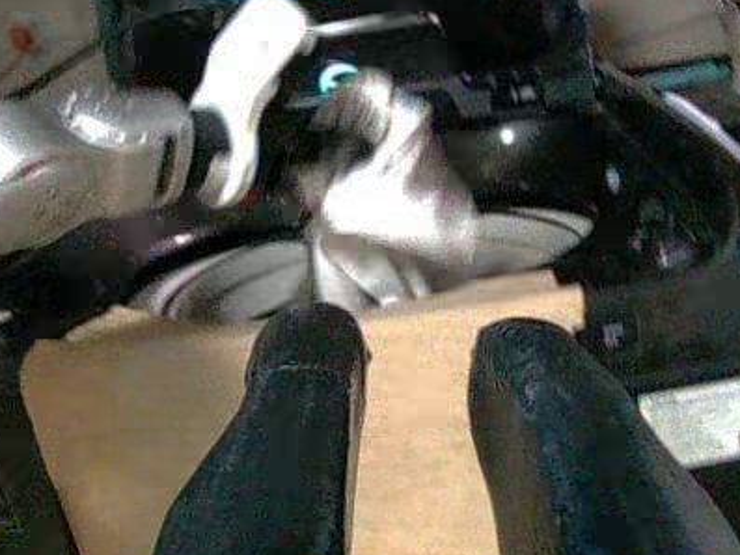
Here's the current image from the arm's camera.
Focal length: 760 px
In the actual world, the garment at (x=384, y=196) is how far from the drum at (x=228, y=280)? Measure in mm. 305 mm.
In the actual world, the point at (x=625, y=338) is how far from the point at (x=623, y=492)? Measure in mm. 361 mm.
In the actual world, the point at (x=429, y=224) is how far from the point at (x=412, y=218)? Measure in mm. 12 mm.
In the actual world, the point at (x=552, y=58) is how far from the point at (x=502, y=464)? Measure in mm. 677 mm.
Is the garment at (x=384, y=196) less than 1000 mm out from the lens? Yes.
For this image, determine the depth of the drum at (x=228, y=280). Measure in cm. 73.1 cm.
